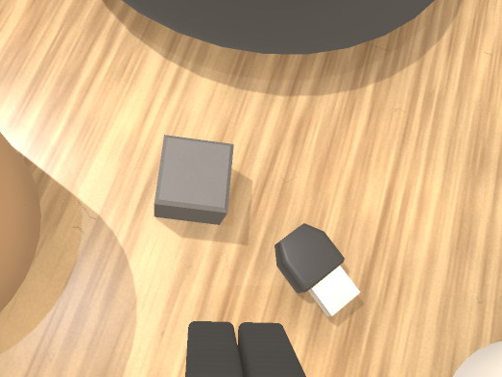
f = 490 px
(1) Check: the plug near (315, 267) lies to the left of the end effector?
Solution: Nope.
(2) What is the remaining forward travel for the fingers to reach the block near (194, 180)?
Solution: The block near (194, 180) is 3.8 cm ahead.
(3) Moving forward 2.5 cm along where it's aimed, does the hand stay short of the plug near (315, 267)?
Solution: Yep.
